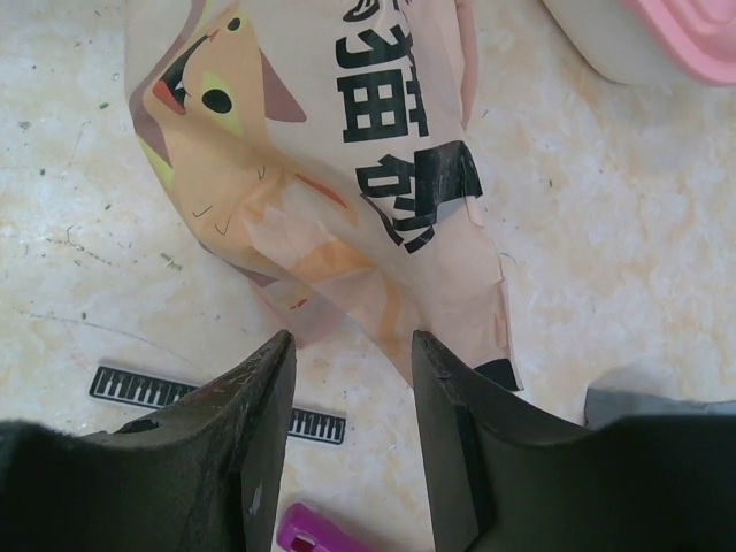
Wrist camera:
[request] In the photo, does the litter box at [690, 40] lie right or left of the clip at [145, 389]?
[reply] right
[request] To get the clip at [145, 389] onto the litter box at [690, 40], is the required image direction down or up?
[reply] up
